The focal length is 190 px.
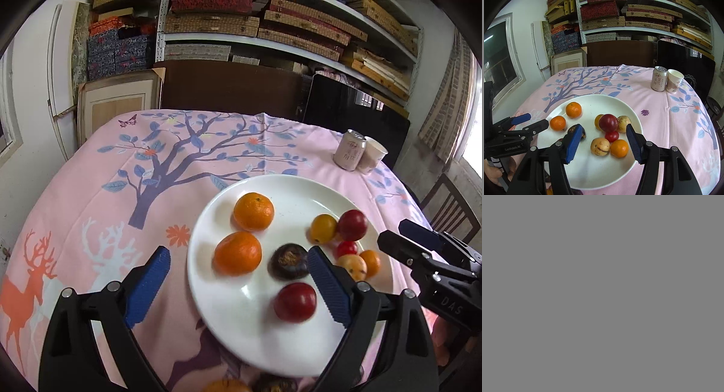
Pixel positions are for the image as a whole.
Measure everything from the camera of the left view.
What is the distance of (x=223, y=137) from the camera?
0.409m

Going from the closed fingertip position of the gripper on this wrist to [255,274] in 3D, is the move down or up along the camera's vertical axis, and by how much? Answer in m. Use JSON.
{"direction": "down", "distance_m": 0.046}

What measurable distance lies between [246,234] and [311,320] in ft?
0.383

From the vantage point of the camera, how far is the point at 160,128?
398 millimetres

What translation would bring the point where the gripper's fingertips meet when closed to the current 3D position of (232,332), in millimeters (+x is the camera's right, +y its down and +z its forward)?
(-5, 75, -7)

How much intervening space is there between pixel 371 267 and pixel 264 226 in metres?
0.146

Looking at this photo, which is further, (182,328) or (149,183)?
(149,183)

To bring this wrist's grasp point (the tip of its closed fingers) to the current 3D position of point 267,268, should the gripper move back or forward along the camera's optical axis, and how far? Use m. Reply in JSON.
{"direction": "forward", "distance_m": 0.061}

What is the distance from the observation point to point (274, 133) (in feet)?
1.502

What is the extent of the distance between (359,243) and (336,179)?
18.0 centimetres

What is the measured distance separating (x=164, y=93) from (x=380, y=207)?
1150mm

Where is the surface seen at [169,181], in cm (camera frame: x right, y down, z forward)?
(-10.7, -2.7, 27.6)

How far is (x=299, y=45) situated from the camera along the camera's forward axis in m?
0.769

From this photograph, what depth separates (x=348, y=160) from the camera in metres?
0.383

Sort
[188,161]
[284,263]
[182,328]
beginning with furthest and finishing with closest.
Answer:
[188,161] → [284,263] → [182,328]

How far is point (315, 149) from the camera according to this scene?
0.441 meters

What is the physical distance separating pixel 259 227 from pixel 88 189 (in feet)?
0.899

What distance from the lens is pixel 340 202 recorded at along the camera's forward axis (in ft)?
0.837

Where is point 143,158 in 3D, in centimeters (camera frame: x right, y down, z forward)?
(-17.8, -7.6, 31.1)

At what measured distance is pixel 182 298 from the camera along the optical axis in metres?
0.158

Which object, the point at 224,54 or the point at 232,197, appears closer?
the point at 232,197

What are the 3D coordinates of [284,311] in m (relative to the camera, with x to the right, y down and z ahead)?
(0.040, 0.097, 0.135)

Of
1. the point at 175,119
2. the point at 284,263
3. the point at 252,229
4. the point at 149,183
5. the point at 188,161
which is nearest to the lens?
the point at 284,263

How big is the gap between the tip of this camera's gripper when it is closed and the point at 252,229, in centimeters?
7.9

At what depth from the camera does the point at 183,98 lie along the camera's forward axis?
950 mm

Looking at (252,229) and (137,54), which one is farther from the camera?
(137,54)

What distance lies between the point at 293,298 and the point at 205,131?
0.394 m
